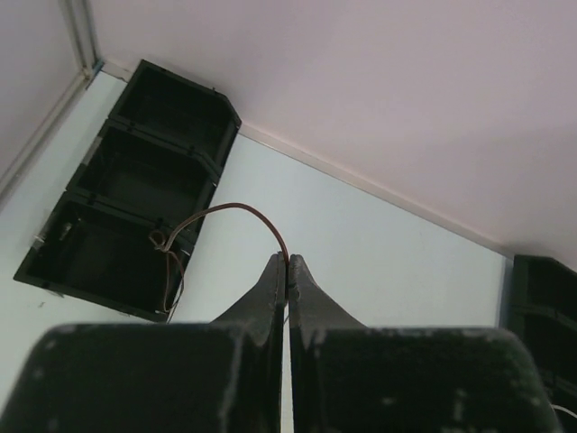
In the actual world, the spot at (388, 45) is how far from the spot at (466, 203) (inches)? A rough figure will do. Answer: 15 in
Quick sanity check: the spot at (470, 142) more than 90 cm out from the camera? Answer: no
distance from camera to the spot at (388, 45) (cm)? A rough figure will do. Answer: 44 cm
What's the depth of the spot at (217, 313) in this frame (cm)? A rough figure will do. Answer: 55 cm
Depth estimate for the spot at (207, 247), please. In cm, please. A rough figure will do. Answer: 58 cm
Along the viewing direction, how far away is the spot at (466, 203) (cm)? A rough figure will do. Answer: 70 cm
